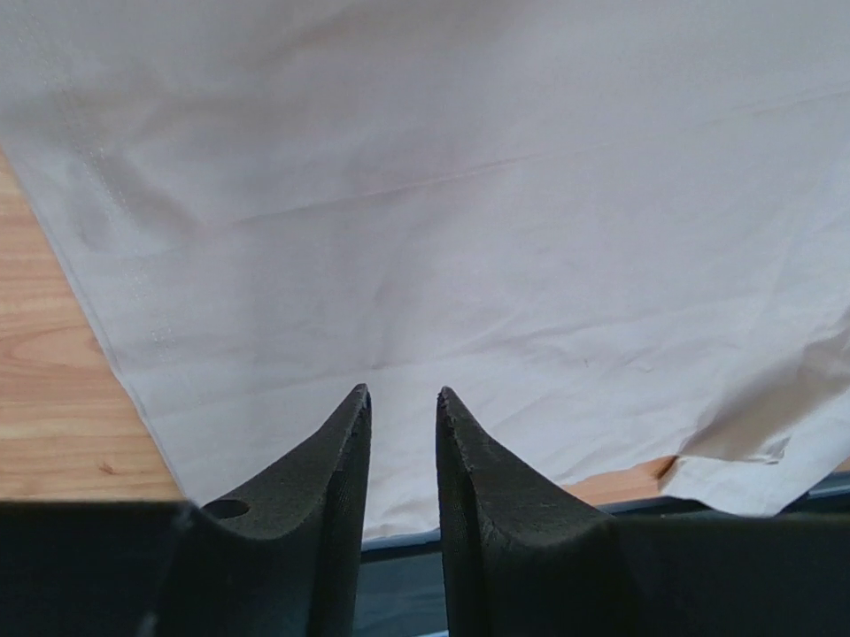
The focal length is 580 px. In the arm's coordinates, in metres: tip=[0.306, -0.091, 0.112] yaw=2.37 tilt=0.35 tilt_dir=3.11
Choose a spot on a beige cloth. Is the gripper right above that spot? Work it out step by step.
Beige cloth: pixel (592, 209)
Going straight down, the gripper lands at: (336, 220)
Error right in the picture ≈ 0.116 m
Error up in the picture ≈ -0.009 m
Picture right, in the arm's axes = (cos(yaw), sin(yaw)) = (cos(2.37), sin(2.37)) = (-0.717, 0.697)
Picture up, in the arm's axes = (-sin(yaw), cos(yaw)) = (-0.697, -0.717)
Move = error right × picture right + error up × picture up = 0.116 × (-0.717, 0.697) + (-0.009) × (-0.697, -0.717) = (-0.077, 0.087) m
New position = tip + move = (0.306, -0.091) + (-0.077, 0.087) = (0.229, -0.004) m
Distance to move = √((-0.077)² + 0.087²) = 0.116 m
Lined up (within 0.02 m)? 0.116 ≥ 0.02, so no
